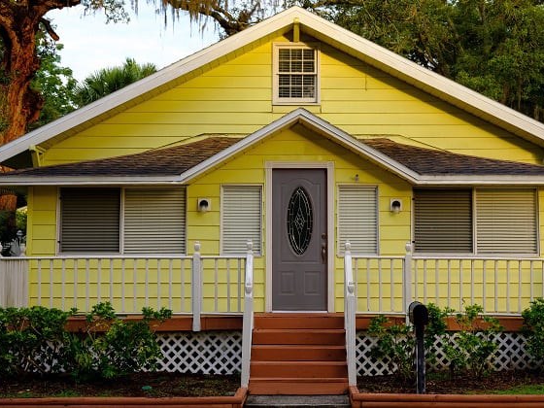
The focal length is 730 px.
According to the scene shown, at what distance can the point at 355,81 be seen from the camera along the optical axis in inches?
498

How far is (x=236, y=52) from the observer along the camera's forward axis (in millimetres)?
12628

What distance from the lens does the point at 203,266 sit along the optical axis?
11.6 meters

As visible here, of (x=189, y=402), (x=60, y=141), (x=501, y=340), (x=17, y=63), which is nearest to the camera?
(x=189, y=402)

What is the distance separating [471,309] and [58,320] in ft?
18.0

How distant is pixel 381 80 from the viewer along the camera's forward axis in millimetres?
12610

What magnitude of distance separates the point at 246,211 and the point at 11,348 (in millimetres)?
4061

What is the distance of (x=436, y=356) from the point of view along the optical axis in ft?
34.3

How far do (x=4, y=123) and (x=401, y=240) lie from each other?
437 inches

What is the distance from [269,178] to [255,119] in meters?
1.49

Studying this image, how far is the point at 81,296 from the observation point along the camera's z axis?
37.8ft

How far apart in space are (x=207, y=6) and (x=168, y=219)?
671 cm

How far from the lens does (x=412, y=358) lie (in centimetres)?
972

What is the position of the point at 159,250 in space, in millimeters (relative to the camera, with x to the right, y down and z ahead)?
(-1813, 746, 11830)

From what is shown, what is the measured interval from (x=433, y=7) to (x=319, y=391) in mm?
19357

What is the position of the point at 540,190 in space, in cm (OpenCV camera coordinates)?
(437, -21, 1170)

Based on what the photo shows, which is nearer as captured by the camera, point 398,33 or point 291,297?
point 291,297

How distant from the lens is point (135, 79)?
866 inches

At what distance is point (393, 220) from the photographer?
38.1 feet

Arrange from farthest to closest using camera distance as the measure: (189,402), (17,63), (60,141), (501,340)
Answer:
1. (17,63)
2. (60,141)
3. (501,340)
4. (189,402)

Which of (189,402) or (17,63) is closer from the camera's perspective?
(189,402)

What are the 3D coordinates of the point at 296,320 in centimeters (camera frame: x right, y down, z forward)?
(36, 170, 1063)
